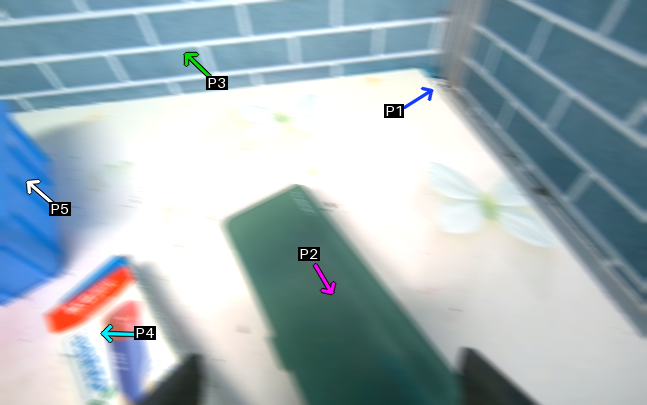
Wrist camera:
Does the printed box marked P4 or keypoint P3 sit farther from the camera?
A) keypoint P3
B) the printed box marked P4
A) keypoint P3
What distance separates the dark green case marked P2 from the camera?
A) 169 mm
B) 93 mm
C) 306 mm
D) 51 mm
A) 169 mm
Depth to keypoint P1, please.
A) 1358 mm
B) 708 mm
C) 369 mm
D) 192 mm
C) 369 mm
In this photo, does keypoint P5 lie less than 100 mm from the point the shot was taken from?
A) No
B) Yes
A) No
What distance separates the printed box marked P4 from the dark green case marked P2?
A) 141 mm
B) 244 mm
A) 141 mm
